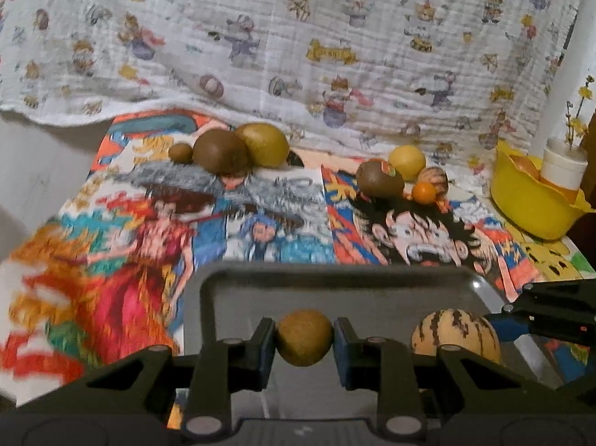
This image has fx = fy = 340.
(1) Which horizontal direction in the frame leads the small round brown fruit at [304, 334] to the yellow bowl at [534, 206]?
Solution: Right.
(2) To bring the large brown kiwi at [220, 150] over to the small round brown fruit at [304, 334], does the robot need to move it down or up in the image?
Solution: Down.
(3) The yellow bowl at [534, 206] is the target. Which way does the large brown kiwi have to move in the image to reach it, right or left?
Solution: Right.
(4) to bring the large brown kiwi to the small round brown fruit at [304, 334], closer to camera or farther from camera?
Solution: Closer.
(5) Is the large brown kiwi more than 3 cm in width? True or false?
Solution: True.
